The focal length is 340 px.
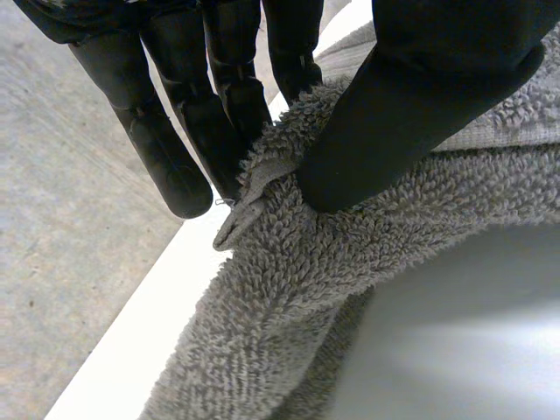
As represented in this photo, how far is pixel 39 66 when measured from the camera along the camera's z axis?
18.20 inches

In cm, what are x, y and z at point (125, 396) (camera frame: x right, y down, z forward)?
(-16.3, 19.3, 35.7)

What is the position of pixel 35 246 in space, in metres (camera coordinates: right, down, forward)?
(-0.320, 0.044, 0.444)

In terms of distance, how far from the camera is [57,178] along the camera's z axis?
0.46m

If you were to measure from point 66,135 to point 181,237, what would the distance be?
215 millimetres

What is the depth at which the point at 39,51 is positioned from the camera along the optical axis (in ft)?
1.52

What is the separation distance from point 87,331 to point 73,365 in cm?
4.5

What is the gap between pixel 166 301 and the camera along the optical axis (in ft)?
1.44

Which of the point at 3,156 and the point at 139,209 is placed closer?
the point at 3,156

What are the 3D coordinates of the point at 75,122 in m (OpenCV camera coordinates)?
(-0.291, -0.128, 0.483)

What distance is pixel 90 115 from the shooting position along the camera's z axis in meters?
0.50

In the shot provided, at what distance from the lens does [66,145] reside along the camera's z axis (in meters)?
0.47

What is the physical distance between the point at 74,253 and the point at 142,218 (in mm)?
103

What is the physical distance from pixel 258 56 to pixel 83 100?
1.130ft

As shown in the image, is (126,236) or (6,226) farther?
(126,236)

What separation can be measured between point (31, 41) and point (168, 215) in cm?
29.7

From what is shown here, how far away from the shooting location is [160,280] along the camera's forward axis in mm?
484

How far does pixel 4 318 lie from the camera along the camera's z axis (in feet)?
1.38

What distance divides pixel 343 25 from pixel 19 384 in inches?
30.93

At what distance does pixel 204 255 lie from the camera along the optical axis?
0.45m
